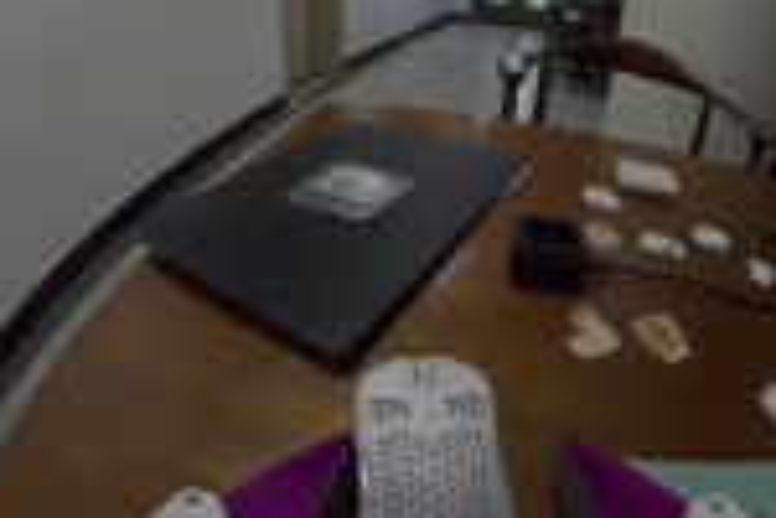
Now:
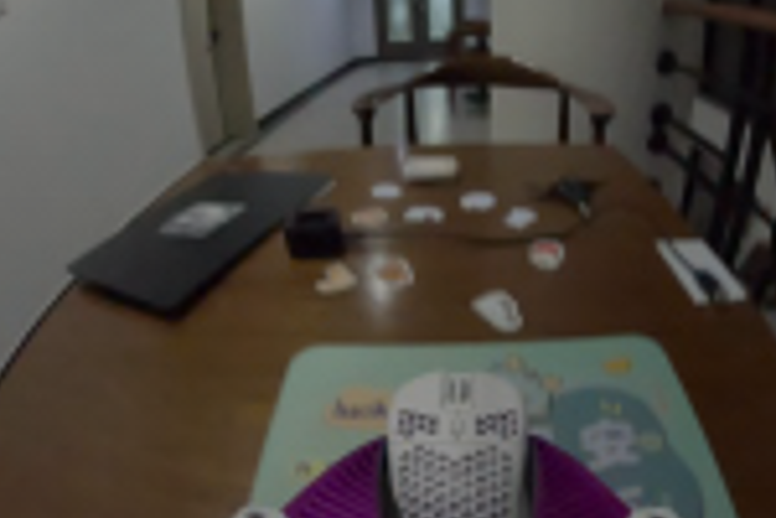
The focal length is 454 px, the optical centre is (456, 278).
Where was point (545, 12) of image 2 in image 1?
[689, 9]
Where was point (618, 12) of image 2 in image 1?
[765, 28]
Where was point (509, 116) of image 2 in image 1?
[631, 108]
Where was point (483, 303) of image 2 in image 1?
[768, 397]
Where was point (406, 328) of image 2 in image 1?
[705, 432]
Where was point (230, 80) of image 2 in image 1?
[321, 16]
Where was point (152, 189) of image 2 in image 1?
[227, 117]
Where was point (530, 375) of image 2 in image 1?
out of view
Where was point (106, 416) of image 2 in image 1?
out of view
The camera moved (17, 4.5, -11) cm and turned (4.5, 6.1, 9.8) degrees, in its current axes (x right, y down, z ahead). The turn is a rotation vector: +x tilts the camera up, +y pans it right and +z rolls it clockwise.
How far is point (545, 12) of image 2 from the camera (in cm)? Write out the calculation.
In image 1: (689, 9)
Lens distortion: too large to triangulate
Depth by eye ≈ 139.7 cm
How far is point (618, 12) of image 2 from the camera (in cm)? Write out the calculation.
In image 1: (765, 28)
Lens distortion: too large to triangulate
Depth by eye ≈ 124.1 cm
